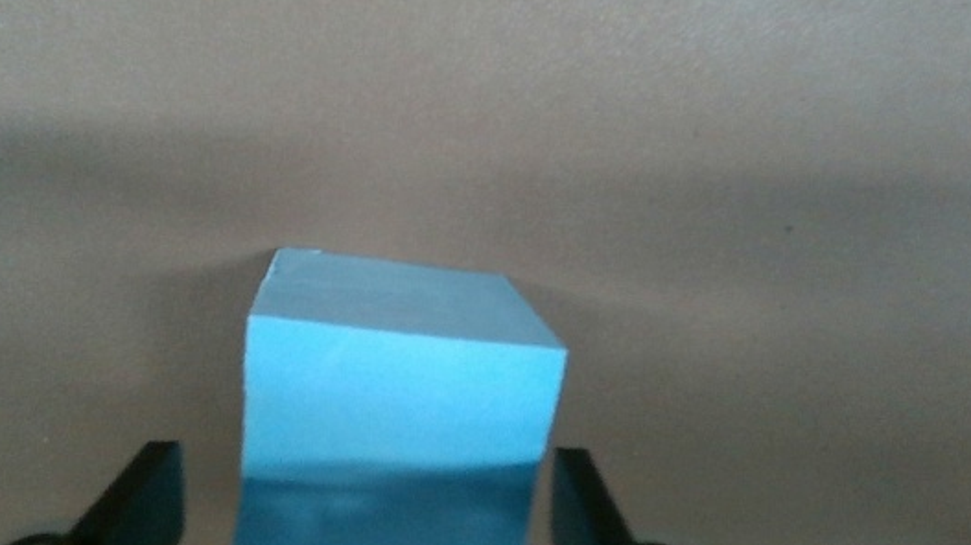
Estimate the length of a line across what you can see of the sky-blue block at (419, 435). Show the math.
Real size ≈ 5.9 cm
Edges: (245, 422), (546, 445)
Apparent size = √((546 − 245)² + (445 − 422)²) = 302 px
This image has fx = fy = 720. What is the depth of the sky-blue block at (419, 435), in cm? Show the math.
Depth = focal length × real size / apparent size = 720 × 5.9 / 302 = 14.1 cm
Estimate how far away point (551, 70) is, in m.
0.178
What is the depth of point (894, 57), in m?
0.187
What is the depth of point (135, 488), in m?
0.132
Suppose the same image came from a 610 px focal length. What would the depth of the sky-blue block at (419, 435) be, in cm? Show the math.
Depth = focal length × real size / apparent size = 610 × 5.9 / 302 = 11.9 cm
